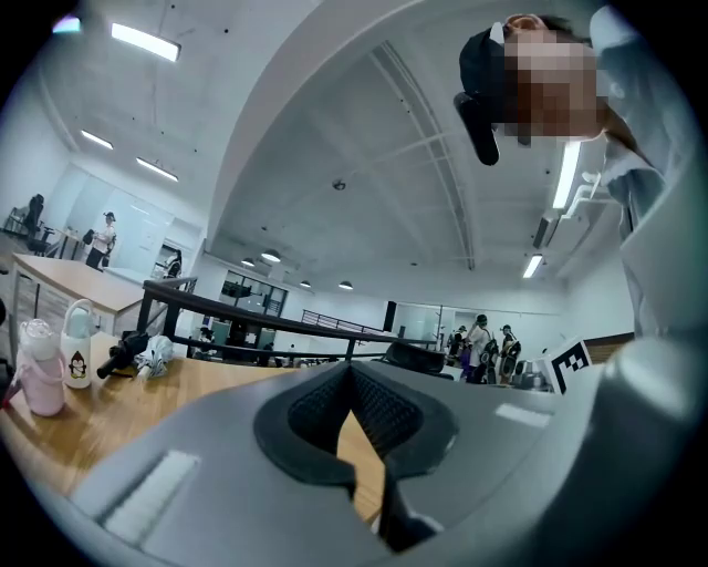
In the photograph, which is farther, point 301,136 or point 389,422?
point 301,136

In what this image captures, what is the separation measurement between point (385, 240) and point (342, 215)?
1.410 meters

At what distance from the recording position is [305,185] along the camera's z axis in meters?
3.103

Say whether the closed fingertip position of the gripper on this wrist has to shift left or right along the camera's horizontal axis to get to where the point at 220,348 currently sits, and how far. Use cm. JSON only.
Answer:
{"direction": "left", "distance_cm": 72.1}

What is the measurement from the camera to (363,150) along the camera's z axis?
2205 mm

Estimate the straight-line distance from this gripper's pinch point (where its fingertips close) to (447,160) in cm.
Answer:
265.1

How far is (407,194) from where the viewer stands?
2841 mm

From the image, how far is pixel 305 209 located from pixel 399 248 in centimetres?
278.0

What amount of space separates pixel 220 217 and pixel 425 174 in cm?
348.8

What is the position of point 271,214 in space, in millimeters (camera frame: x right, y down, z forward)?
(-2108, -1766, 4186)

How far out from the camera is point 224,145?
2.327 m

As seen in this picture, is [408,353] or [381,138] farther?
[381,138]

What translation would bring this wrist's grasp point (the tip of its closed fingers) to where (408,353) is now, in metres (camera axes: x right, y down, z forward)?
(0.315, 0.352, 0.717)

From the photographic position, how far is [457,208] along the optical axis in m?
2.621

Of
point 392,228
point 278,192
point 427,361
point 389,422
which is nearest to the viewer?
point 389,422

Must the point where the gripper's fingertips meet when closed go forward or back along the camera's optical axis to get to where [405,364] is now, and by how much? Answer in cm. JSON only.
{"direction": "forward", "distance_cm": 71.3}

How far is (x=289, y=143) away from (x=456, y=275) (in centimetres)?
532.7

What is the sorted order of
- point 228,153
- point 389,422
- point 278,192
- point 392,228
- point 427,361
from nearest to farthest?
1. point 389,422
2. point 427,361
3. point 228,153
4. point 278,192
5. point 392,228

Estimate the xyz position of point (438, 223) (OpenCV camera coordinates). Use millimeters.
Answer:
(1981, -1226, 3329)

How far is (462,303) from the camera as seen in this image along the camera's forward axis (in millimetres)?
4236

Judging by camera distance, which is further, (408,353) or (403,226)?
(403,226)

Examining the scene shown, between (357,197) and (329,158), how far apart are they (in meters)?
0.971

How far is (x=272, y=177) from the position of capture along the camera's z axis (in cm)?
298.1

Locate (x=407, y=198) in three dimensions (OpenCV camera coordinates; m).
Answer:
(1.139, -1.546, 2.955)

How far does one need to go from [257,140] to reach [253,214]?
4000 mm

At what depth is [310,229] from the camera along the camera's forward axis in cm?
462.6

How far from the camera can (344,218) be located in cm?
391.2
